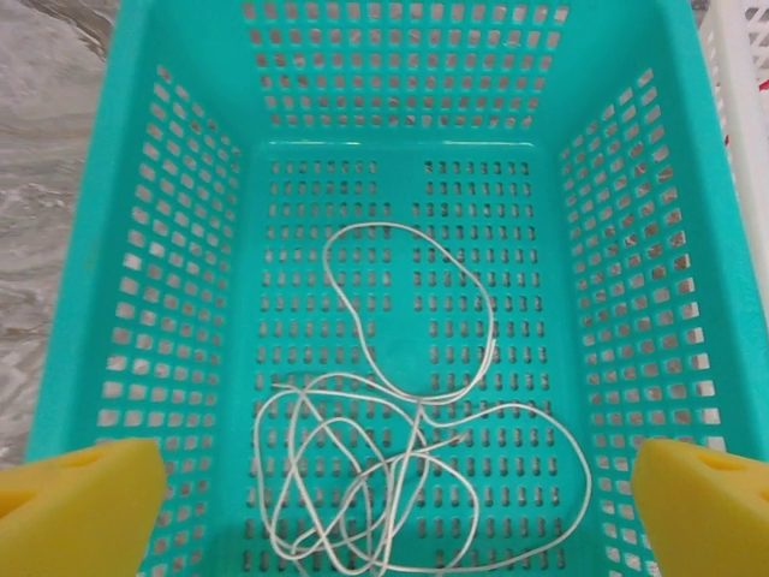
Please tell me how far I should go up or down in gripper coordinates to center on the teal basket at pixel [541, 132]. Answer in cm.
3.3 centimetres up
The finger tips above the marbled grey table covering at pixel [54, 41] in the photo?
no
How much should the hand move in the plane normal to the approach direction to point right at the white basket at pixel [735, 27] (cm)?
18.0 centimetres to the right / 9.0 centimetres up
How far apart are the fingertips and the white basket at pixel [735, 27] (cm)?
~29.6 centimetres
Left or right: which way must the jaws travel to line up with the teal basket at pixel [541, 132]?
right
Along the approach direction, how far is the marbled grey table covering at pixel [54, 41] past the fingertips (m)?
~0.305 metres
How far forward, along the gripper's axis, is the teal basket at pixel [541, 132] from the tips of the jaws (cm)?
~24.2 centimetres
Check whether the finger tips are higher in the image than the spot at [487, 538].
yes
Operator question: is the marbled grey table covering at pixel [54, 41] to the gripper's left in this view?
yes
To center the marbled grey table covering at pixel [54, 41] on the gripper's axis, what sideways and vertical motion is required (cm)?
24.4 centimetres to the left / 8.8 centimetres up
